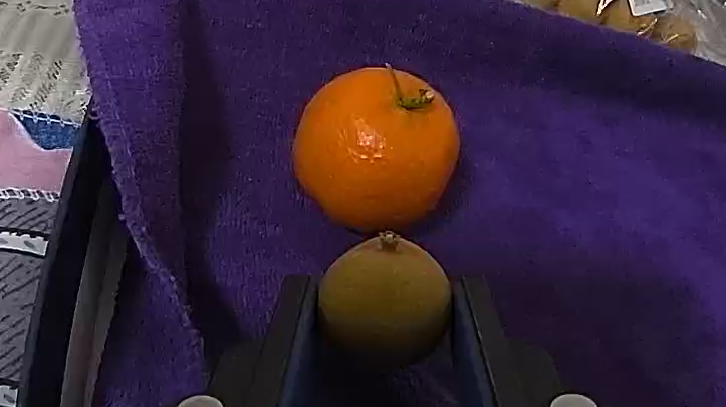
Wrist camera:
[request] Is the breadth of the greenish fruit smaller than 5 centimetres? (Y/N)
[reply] Y
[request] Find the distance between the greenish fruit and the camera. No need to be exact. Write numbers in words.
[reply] Eleven centimetres
